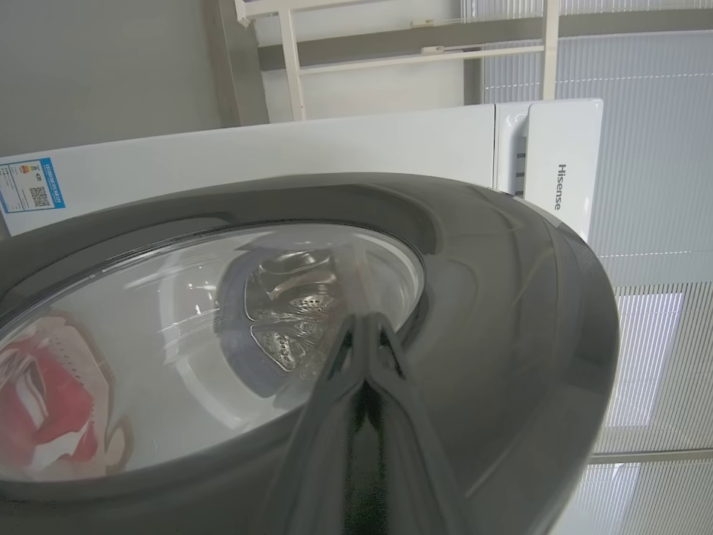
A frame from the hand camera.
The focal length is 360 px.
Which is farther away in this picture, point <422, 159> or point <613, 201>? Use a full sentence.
Of point <422, 159> and point <613, 201>, the one sitting further away is point <613, 201>.
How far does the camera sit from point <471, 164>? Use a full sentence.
Relative to the camera, point <471, 164> sits at a depth of 407 millimetres.
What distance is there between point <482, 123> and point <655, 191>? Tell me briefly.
Between point <482, 123> and point <655, 191>, the distance is 1125 millimetres.
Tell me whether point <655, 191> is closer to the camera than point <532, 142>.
No.
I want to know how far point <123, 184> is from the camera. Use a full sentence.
The distance between the camera and point <123, 184> comes out to 449 millimetres.
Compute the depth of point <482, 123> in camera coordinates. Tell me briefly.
Point <482, 123> sits 396 millimetres from the camera.
